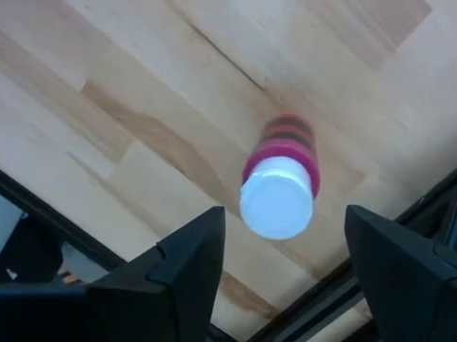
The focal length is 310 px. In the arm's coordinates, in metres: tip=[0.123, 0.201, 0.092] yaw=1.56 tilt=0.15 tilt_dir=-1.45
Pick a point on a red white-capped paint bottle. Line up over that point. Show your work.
Red white-capped paint bottle: at (281, 180)
Going straight down, the gripper lands at: (294, 215)
Gap right in the picture ≈ -0.005 m
Gap up in the picture ≈ 0.012 m
Picture right, in the arm's axes = (cos(yaw), sin(yaw)) = (cos(1.56), sin(1.56)) = (0.011, 1.000)
Picture up, in the arm's axes = (-sin(yaw), cos(yaw)) = (-1.000, 0.011)
Move = gap right * picture right + gap up * picture up = -0.005 * (0.011, 1.000) + 0.012 * (-1.000, 0.011) = (-0.012, -0.005) m
Goal = tip + move = (0.123, 0.201) + (-0.012, -0.005) = (0.111, 0.196) m
Length of the move = sqrt((-0.012)^2 + (-0.005)^2) = 0.013 m
Lined up to begin with (within 0.02 m)? 0.013 < 0.02, so yes
